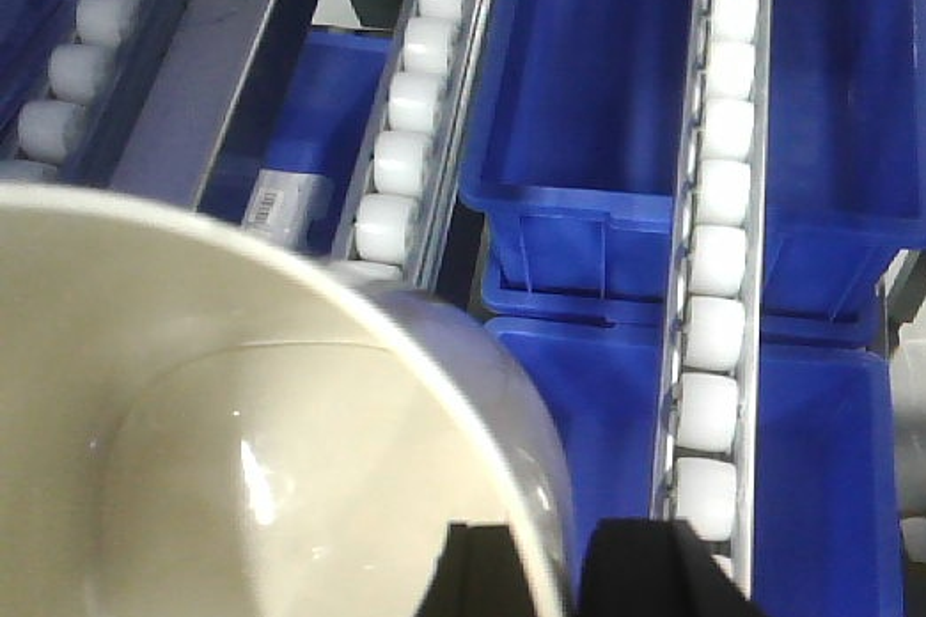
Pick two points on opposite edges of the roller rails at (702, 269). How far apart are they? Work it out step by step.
Physical size ~ 3.9 cm
Edges: (671, 268), (759, 271)
Size in the image = sqrt((759 - 671)**2 + (271 - 268)**2) = 88 px
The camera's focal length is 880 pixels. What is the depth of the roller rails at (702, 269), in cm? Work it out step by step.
Distance from the camera = focal length * physical size / size in the image = 880 * 3.9 / 88 = 39.0 cm
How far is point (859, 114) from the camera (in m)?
0.76
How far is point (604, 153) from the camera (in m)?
0.80
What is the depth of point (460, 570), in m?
0.10
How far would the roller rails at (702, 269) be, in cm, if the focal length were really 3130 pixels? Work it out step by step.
Distance from the camera = focal length * physical size / size in the image = 3130 * 3.9 / 88 = 138.7 cm
